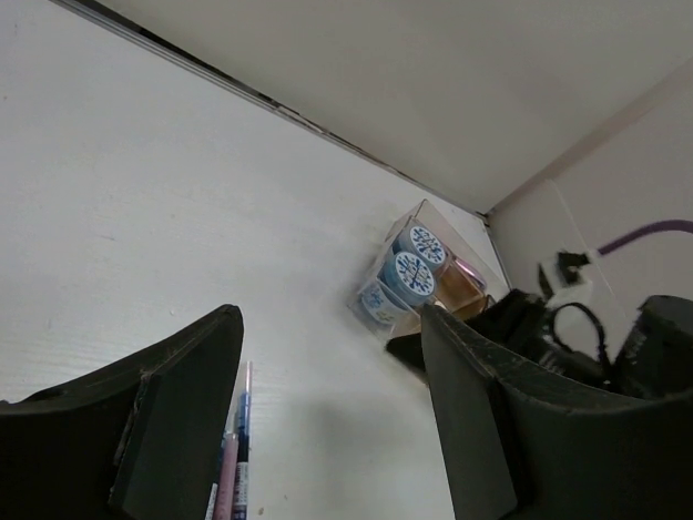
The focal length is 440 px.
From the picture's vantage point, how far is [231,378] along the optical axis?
135mm

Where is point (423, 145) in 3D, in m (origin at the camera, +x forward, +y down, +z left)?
(0.786, -0.206, -0.138)

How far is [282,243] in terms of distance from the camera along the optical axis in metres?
0.496

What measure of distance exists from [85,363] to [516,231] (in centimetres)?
84.8

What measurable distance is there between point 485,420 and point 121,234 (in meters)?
0.366

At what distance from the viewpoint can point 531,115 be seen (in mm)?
769

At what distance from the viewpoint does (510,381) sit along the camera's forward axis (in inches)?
3.09

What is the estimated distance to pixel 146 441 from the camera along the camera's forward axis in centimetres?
7.8

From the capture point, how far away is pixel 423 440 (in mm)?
479

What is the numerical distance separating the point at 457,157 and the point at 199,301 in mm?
604

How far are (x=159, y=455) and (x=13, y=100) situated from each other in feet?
1.366

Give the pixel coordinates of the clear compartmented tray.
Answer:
(460, 284)

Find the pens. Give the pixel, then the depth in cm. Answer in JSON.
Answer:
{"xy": [231, 459], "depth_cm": 32.6}

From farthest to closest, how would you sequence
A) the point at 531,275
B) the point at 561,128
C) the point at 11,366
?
the point at 531,275 → the point at 561,128 → the point at 11,366

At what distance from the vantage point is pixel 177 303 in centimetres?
36.9

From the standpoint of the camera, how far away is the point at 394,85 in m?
0.675

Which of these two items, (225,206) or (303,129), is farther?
(303,129)

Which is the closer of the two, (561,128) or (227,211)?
(227,211)

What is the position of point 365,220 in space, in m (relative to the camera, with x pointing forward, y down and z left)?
(0.639, -0.058, -0.028)
